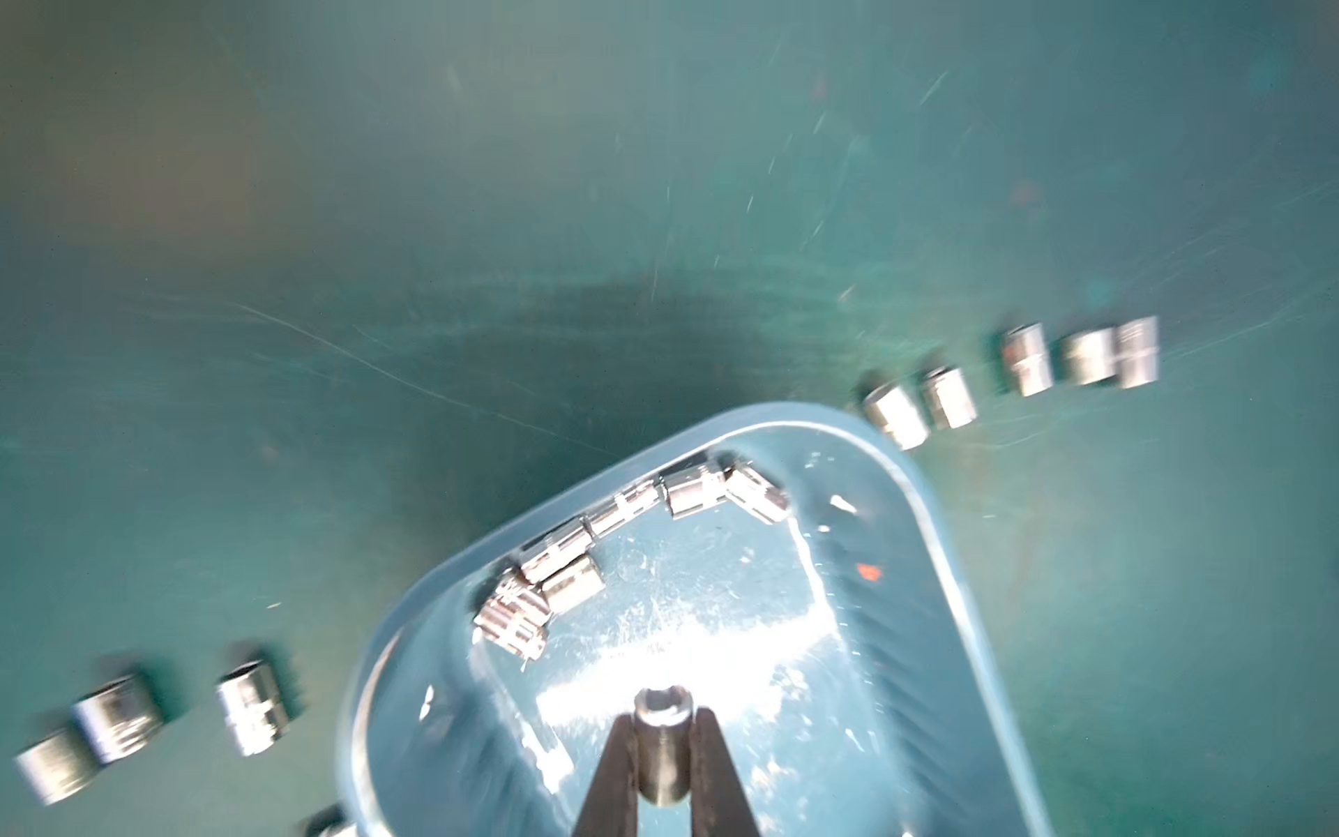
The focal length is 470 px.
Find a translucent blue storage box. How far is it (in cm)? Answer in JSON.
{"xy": [934, 521], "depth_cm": 12.8}
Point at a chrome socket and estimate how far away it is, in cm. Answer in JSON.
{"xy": [661, 760], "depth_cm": 8.3}
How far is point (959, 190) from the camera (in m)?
0.189
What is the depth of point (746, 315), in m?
0.180
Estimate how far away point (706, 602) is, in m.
0.188
